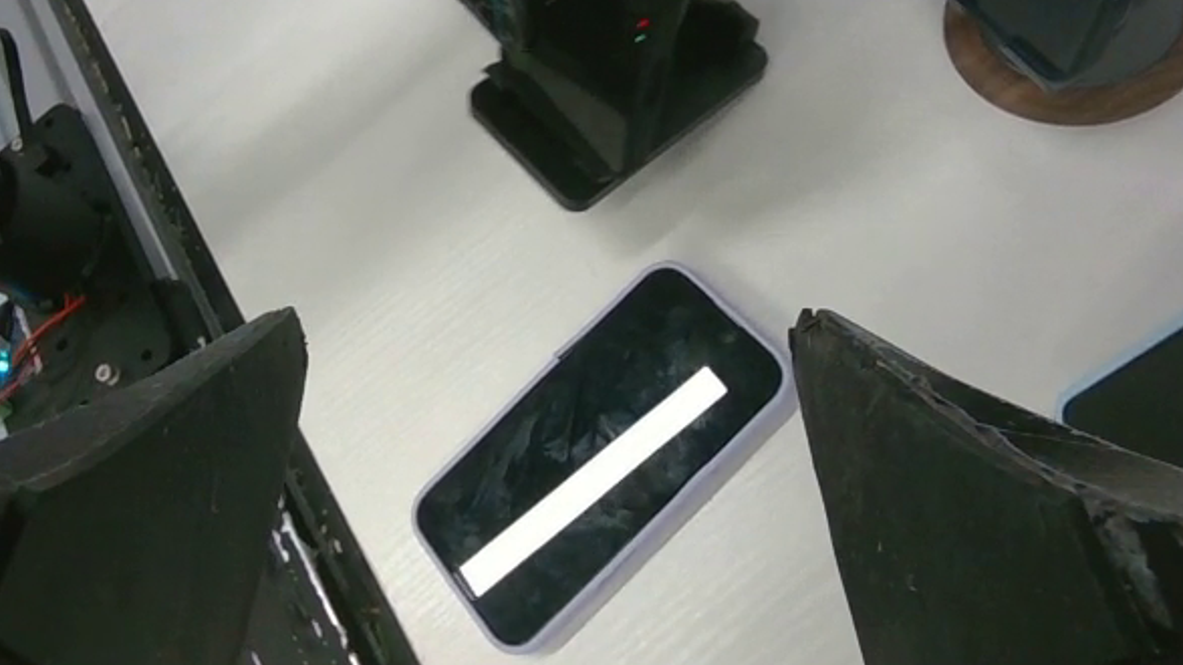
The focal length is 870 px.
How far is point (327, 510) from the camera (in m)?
0.37
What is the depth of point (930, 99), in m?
0.35
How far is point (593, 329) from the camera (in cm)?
35.0
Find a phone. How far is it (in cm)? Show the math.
Position in the image: (611, 448)
Edges: (461, 597), (739, 319)
Size in pixels = √((739 - 461)² + (597 - 319)²) = 393 px
True size ≈ 15.0 cm
Depth = focal length · true size / size in pixels = 870 · 15.0 / 393 = 33.2 cm
